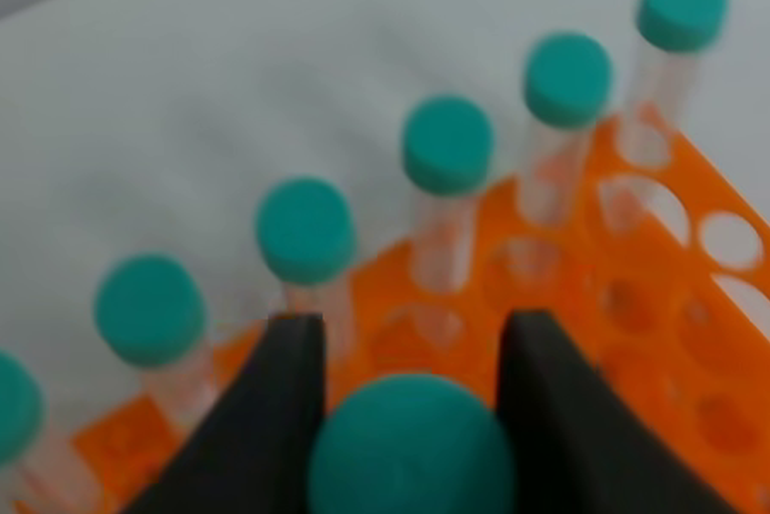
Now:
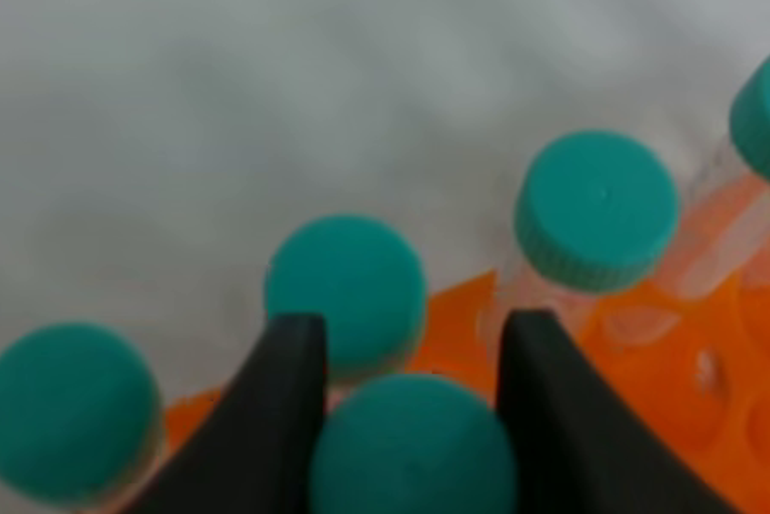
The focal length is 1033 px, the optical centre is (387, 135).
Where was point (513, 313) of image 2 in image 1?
on the gripper
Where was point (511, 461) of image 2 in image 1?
on the gripper
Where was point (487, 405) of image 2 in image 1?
on the gripper
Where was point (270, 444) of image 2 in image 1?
on the gripper
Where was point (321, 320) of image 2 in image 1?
on the gripper
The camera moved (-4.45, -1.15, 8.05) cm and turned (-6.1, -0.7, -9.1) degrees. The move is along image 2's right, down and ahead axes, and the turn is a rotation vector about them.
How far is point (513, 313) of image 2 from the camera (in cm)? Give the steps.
In image 1: it moves with the camera, so can't triangulate
Depth by eye ≈ 11.8 cm
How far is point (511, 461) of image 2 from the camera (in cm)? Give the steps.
In image 1: it moves with the camera, so can't triangulate
Depth by eye ≈ 10.3 cm
